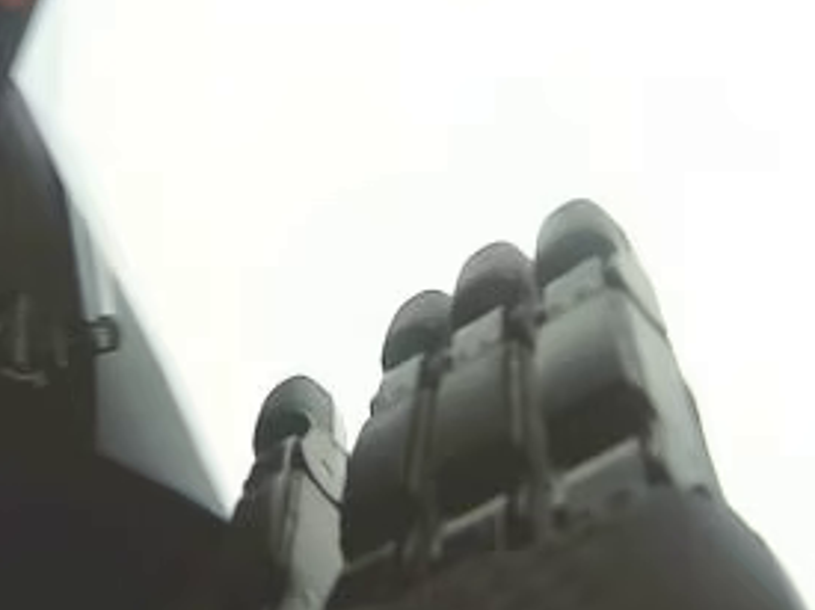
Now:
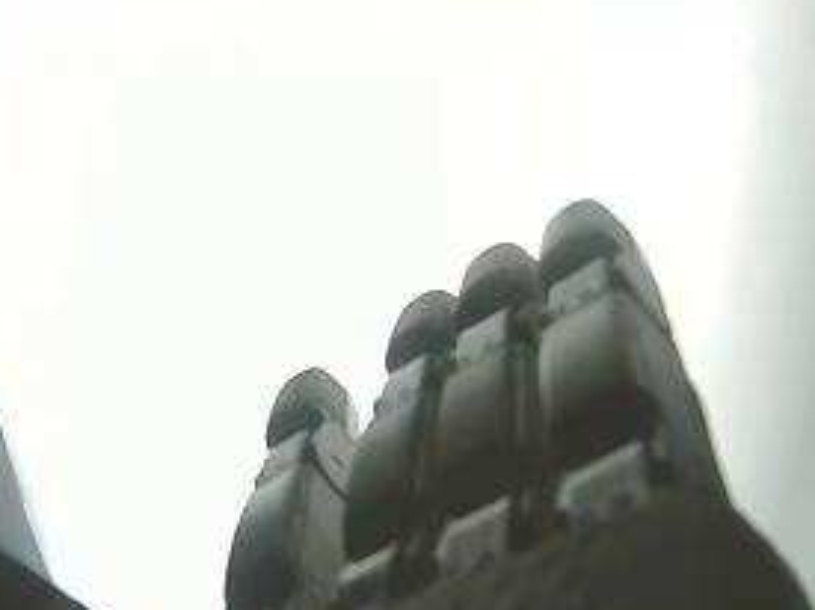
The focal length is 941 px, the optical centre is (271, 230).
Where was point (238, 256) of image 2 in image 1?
[403, 160]
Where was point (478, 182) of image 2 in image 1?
[711, 35]
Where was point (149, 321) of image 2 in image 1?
[306, 244]
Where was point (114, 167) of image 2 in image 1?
[250, 67]
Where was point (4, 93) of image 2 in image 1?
out of view
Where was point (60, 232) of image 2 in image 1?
[199, 149]
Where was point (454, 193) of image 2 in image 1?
[678, 55]
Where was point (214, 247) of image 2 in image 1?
[374, 151]
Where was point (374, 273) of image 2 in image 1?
[574, 169]
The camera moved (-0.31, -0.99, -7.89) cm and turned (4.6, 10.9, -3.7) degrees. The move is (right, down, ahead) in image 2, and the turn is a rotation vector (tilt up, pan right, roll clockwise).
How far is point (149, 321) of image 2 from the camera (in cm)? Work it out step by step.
Match in image 1: (306, 244)
Lens distortion: small
With the camera's turn undone = (306, 244) rotated by (-4.6, -10.9, 3.7) degrees = (122, 317)
Shift in x = 122 - 149 = -27 px
Pixels from centre = 122 - 271 = -149 px
Depth = (focal length × move right - pixels from centre × move ahead) / shift = (941 × (-0.31) - (-149) × (-7.89)) / (-27) = (-291.71 - 1175.61) / (-27) = -1467.32 / (-27) = 54.3 cm
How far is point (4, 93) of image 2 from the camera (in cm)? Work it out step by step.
Match in image 1: out of view, so can't triangulate
Estimated depth ≈ 53.2 cm
